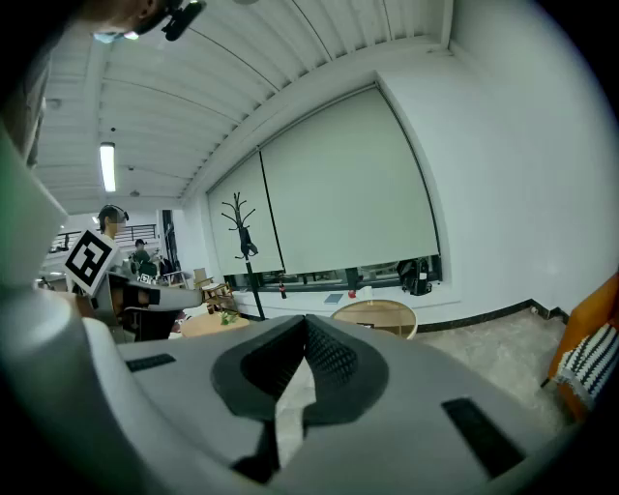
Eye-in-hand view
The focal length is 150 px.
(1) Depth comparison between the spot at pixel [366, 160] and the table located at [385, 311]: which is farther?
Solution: The spot at pixel [366, 160].
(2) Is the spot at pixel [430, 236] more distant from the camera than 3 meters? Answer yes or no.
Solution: No.
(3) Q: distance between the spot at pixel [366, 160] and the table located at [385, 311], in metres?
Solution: 1.37 meters.
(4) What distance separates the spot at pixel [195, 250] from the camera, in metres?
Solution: 2.91 meters.
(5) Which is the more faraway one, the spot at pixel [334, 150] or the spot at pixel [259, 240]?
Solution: The spot at pixel [259, 240].
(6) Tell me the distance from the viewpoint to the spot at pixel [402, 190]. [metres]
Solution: 1.14 meters.
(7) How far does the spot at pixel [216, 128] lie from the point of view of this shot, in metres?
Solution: 1.55 meters.
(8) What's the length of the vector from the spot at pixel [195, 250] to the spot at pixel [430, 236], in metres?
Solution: 4.12 meters.
